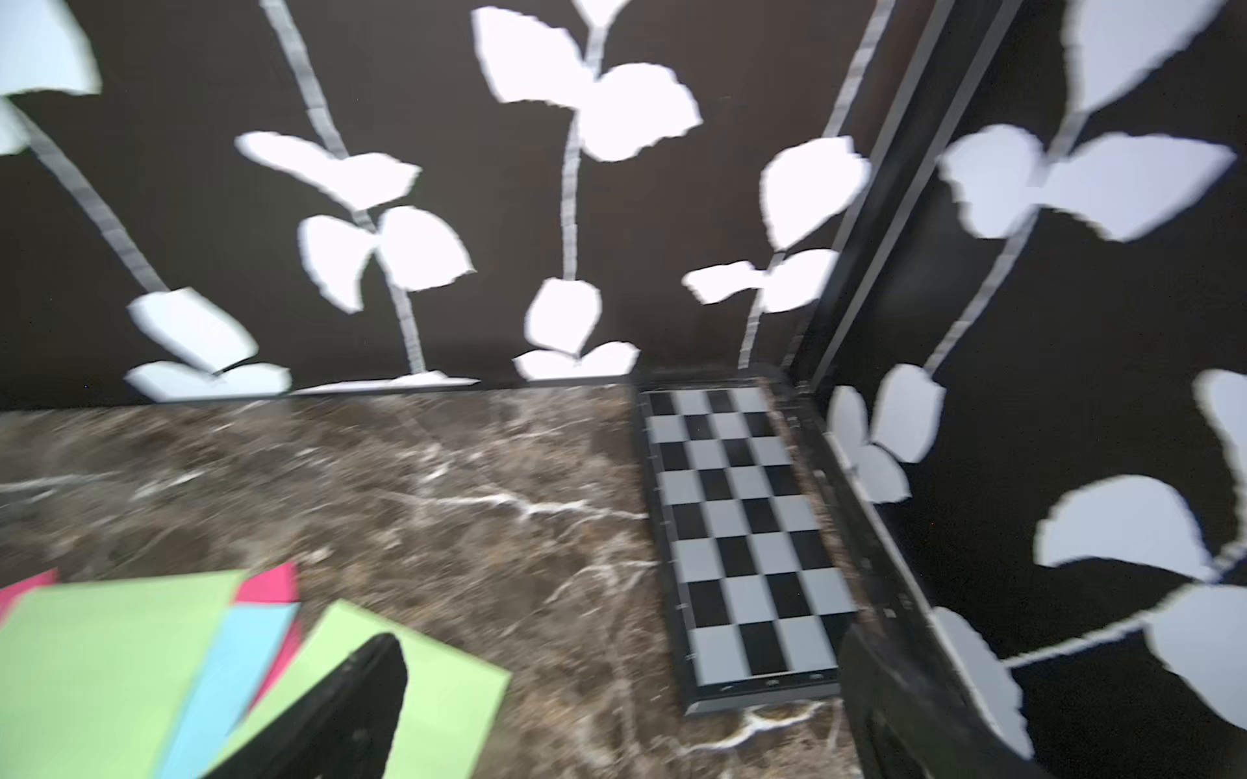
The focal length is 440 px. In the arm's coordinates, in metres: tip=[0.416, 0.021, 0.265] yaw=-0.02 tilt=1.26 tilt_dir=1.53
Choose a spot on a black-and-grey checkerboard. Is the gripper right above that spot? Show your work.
Black-and-grey checkerboard: at (736, 534)
Spot straight below the gripper: below the picture
Gap right in the picture ≈ 0.113 m
Gap up in the picture ≈ 0.156 m
Picture right, in the arm's axes = (cos(yaw), sin(yaw)) = (cos(-0.02), sin(-0.02)) = (1.000, -0.020)
Picture up, in the arm's axes = (-sin(yaw), cos(yaw)) = (0.020, 1.000)
Move = gap right × picture right + gap up × picture up = 0.113 × (1.000, -0.020) + 0.156 × (0.020, 1.000) = (0.116, 0.154) m
Target = tip + move = (0.416, 0.021) + (0.116, 0.154) = (0.532, 0.175) m
Length of the move = √(0.116² + 0.154²) = 0.193 m
Lined up (within 0.02 m)? 0.193 ≥ 0.02, so no
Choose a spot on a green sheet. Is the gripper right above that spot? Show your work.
Green sheet: at (446, 689)
Spot straight below the gripper: below the picture
Gap right in the picture ≈ -0.102 m
Gap up in the picture ≈ 0.052 m
Picture right, in the arm's axes = (cos(yaw), sin(yaw)) = (cos(-0.02), sin(-0.02)) = (1.000, -0.020)
Picture up, in the arm's axes = (-sin(yaw), cos(yaw)) = (0.020, 1.000)
Move = gap right × picture right + gap up × picture up = -0.102 × (1.000, -0.020) + 0.052 × (0.020, 1.000) = (-0.101, 0.054) m
Target = tip + move = (0.416, 0.021) + (-0.101, 0.054) = (0.315, 0.075) m
Length of the move = √((-0.101)² + 0.054²) = 0.115 m
Lined up (within 0.02 m)? 0.115 ≥ 0.02, so no
